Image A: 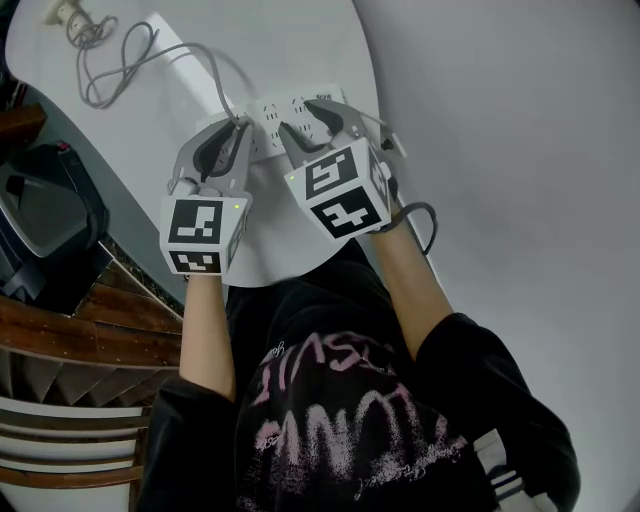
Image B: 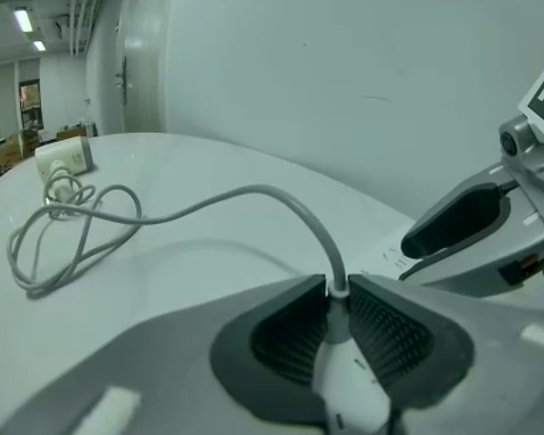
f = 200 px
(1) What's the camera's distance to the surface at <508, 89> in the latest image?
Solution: about 0.11 meters
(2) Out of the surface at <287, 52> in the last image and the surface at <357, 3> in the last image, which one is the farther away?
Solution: the surface at <287, 52> in the last image
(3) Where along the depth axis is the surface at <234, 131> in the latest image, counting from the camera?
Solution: about 0.52 meters
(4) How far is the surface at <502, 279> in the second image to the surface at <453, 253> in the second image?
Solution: about 0.03 meters
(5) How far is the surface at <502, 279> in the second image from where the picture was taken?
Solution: about 0.06 meters
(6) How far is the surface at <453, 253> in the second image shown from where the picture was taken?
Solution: about 0.09 meters
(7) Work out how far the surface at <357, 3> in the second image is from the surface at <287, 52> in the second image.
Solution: about 0.17 meters
